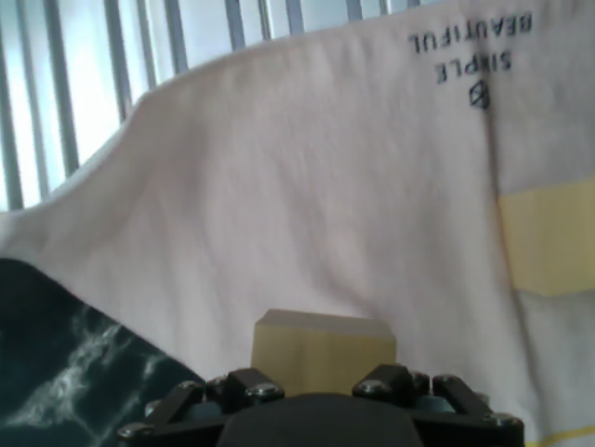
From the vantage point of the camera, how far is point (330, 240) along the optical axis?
1.209ft

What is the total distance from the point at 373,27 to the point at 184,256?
195mm

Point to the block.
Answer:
(325, 348)

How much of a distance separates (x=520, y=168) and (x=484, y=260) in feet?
0.214

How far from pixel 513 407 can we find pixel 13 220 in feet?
1.044

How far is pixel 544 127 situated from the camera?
1.187ft

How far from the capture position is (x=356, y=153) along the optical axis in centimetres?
36.8

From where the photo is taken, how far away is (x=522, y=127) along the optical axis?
362 millimetres

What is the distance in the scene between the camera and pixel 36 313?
0.379m

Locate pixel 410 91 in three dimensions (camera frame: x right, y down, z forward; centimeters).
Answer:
(7.5, -8.7, 36.6)

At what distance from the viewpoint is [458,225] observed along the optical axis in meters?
0.363

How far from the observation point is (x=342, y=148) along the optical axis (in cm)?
36.8

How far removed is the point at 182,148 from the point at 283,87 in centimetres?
7.7

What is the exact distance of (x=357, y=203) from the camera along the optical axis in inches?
14.48

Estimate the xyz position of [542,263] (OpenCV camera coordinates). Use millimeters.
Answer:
(136, 22, 306)
